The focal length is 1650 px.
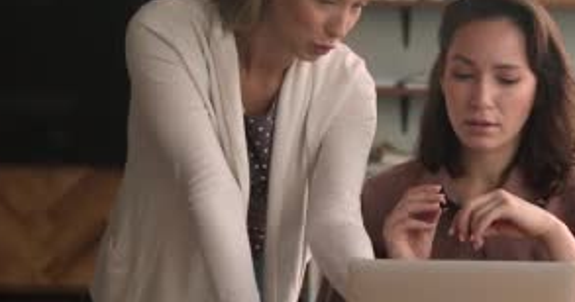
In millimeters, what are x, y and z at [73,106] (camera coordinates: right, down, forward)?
(-817, -169, 6397)

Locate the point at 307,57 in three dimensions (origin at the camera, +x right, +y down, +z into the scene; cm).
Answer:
(3, -13, 235)

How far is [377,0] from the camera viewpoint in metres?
6.08

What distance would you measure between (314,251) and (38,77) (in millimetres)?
4231

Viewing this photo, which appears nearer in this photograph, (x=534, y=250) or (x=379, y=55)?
(x=534, y=250)

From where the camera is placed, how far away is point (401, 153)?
6.12 metres

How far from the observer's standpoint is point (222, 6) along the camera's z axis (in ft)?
7.82

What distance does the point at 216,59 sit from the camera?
2356 mm

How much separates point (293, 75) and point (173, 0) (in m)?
0.20

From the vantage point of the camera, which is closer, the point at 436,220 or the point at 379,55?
the point at 436,220

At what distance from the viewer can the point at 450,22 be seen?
100 inches

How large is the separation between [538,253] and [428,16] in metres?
3.99

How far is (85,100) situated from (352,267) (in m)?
4.56

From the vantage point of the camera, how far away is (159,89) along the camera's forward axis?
2.30 m

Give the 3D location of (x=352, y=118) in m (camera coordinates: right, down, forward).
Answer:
(0.09, -0.05, 2.41)

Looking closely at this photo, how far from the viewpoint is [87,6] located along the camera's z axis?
20.8ft

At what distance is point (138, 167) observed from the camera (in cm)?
245

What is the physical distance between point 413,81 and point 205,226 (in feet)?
12.9

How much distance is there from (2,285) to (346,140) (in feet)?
13.8

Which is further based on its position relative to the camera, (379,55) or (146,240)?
(379,55)

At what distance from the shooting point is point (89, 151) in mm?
6401
